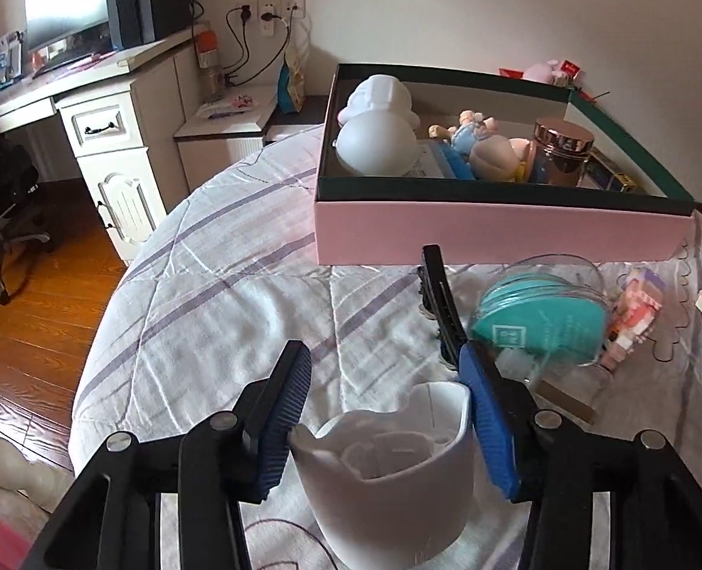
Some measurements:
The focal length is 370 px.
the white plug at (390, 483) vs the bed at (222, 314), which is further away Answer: the bed
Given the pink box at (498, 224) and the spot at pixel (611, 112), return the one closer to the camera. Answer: the pink box at (498, 224)
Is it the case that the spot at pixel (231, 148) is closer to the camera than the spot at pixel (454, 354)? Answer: no
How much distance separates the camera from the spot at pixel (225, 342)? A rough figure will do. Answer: approximately 175 mm
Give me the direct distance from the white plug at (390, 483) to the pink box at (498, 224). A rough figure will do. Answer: approximately 156 mm
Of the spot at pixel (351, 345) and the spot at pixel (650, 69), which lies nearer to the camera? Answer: the spot at pixel (351, 345)
